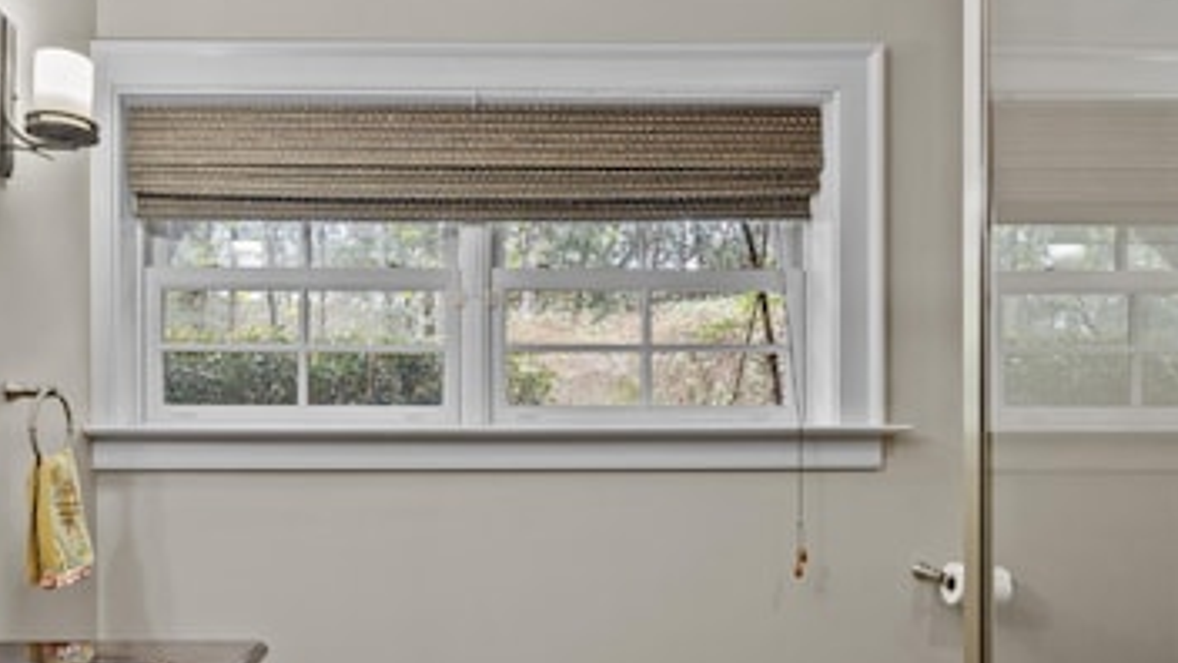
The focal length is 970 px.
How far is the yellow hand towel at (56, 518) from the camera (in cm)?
182.8
